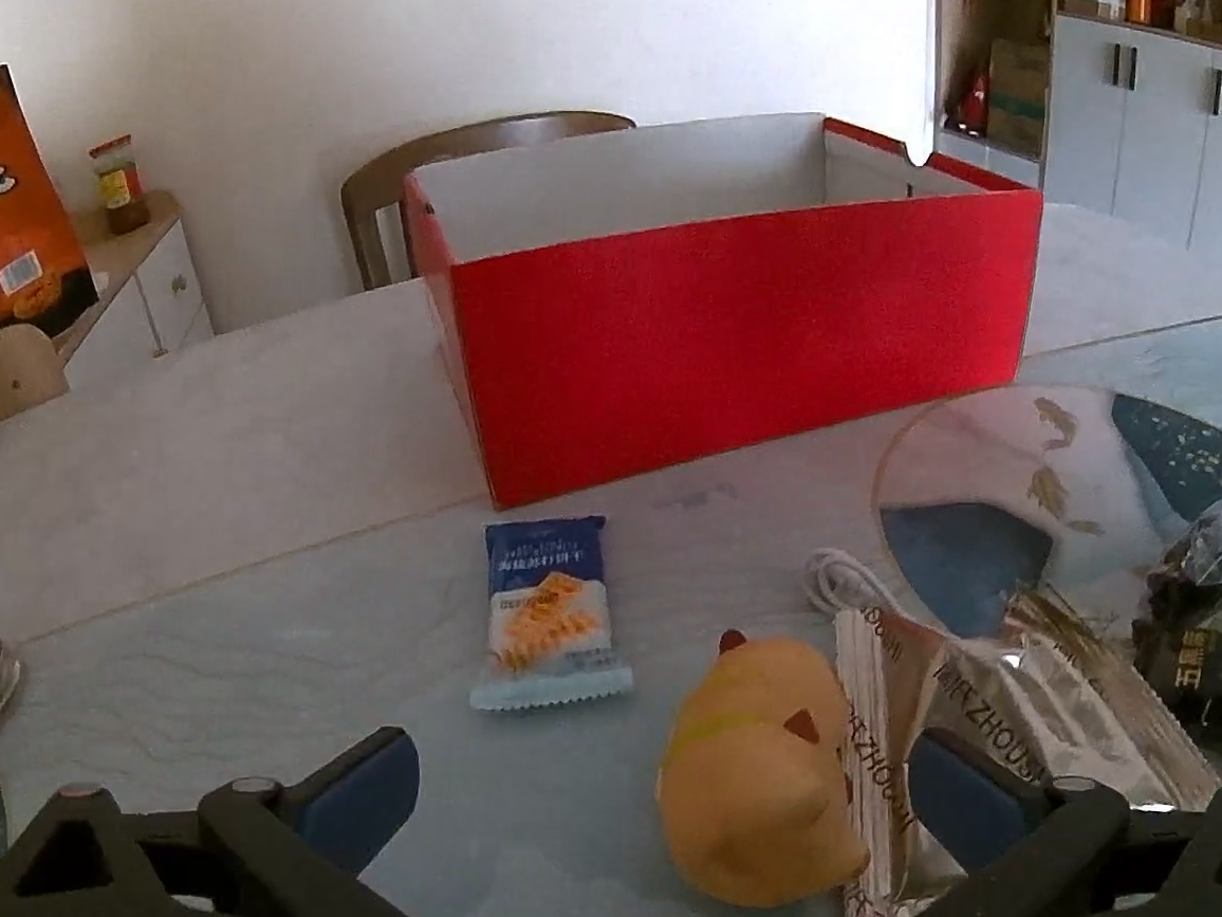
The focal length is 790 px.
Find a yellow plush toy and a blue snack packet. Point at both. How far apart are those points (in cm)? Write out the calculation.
Yellow plush toy: pixel (752, 789), depth: about 16.3 cm
Blue snack packet: pixel (552, 636), depth: about 24.7 cm
Gap in the image plane: about 5.9 cm
Depth gap = 24.7 - 16.3 = 8.4 cm
Total distance = sqrt(gap in the image plane^2 + depth gap^2) = sqrt(5.9^2 + 8.4^2) = 10.3 cm
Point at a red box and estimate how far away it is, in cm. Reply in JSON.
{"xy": [646, 297], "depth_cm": 28.5}
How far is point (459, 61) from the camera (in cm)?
96.5
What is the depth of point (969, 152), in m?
2.621
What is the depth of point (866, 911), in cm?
17.8
